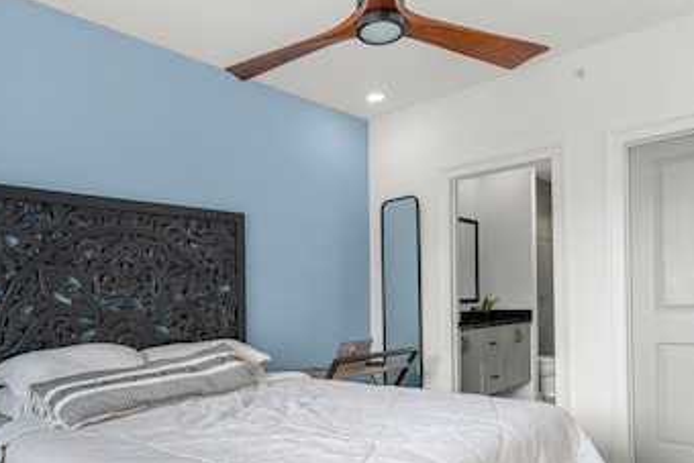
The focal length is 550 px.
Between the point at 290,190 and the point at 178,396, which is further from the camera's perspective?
the point at 290,190

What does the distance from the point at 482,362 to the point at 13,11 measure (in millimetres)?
4206

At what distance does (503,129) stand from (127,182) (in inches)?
98.7

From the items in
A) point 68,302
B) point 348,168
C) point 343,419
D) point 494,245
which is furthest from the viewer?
point 494,245

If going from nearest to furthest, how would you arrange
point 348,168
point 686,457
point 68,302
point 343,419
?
point 343,419
point 68,302
point 686,457
point 348,168

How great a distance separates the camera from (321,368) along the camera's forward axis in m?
3.95

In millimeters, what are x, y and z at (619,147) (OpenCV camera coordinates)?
(1620, -478, 3381)

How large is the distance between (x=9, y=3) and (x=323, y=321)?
2.67 metres

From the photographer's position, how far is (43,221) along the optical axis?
262cm

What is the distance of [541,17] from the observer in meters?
3.17

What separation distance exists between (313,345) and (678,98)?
2741 millimetres

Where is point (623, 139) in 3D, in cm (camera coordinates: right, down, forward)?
(164, -53, 338)

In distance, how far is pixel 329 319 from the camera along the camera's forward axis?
414cm

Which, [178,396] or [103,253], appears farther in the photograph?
[103,253]

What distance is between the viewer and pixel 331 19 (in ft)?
10.2

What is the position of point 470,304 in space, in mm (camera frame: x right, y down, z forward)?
(1298, 805, 5770)

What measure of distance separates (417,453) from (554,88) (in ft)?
9.56

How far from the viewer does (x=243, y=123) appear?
3.71m

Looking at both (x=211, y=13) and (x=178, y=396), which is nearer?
(x=178, y=396)

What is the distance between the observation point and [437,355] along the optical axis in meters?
4.18

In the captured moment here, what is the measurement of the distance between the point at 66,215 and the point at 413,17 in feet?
6.23

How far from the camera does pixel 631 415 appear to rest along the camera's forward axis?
3222 millimetres

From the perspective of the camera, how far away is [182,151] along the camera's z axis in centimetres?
332
